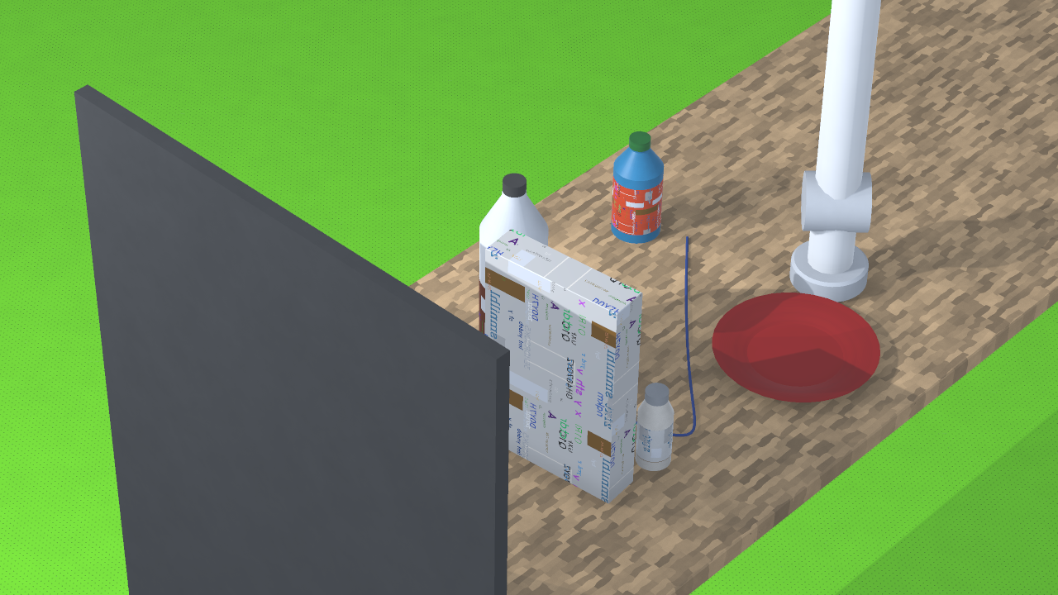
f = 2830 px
How far is point (x=513, y=331) to the bottle at (x=637, y=192) in m? Answer in JSON.
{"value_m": 0.5}
Roughly how far is point (x=592, y=259) from the box at (x=566, y=362) in the actual scene in m? Answer in JSON.
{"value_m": 0.5}
Estimate the distance from the camera to the bottle at (x=637, y=192). (in m) Answer in JSON.
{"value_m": 3.9}
Out of point (x=903, y=437) and point (x=895, y=254), which is closer in? Answer in JSON.
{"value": "point (x=895, y=254)"}
How far is point (x=559, y=223) located from point (x=903, y=437) in m? Answer in JSON.
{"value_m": 1.2}
